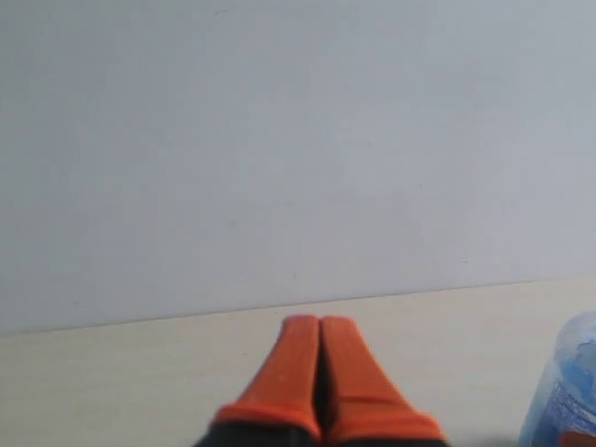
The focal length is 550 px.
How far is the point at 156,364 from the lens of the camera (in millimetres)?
605

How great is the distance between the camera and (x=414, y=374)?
61.5 cm

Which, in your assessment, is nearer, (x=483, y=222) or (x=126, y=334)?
(x=126, y=334)

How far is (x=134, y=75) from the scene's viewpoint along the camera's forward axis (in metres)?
0.516

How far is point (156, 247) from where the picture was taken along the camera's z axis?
614mm

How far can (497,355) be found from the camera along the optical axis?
25.78 inches

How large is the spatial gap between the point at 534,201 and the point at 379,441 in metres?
0.728

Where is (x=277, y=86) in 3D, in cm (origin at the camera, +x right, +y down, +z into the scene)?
(-2.1, -13.8, 55.6)

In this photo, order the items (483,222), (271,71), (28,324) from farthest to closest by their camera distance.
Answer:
1. (483,222)
2. (28,324)
3. (271,71)

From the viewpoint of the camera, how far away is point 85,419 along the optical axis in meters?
0.534

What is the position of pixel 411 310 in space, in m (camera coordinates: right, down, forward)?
(0.147, 0.113, 0.719)

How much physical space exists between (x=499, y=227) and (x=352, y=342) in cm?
69.0

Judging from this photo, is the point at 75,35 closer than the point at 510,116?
Yes

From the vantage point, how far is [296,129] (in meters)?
0.585

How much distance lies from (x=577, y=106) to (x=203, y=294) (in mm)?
504

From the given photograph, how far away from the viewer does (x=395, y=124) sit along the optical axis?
614 millimetres

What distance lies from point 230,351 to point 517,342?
346 mm

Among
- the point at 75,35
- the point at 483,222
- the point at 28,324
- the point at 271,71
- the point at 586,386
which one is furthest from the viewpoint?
the point at 483,222

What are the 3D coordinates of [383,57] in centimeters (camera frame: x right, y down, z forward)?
(8.8, -17.2, 56.9)

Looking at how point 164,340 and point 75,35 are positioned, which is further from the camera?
point 164,340

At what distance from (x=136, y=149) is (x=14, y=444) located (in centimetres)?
28.4

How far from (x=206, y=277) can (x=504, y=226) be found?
1.309 feet

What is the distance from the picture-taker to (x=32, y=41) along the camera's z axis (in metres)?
0.482
